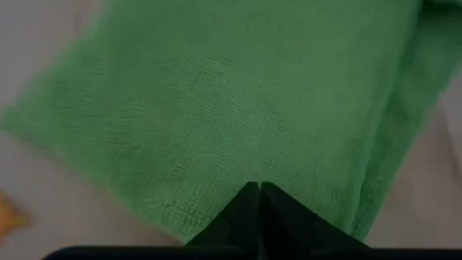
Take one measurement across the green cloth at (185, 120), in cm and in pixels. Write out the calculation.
Actual size ~ 19.8 cm
Edges: (2, 120), (421, 120)
Size in the image = 421 - 2 = 419 px
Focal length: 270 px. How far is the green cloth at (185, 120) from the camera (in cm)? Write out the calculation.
Distance = focal length * actual size / size in the image = 270 * 19.8 / 419 = 12.8 cm
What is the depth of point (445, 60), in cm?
14.8
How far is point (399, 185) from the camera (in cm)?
13.1
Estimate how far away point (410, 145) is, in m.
0.135
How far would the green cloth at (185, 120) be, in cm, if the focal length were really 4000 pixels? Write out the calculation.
Distance = focal length * actual size / size in the image = 4000 * 19.8 / 419 = 189.0 cm
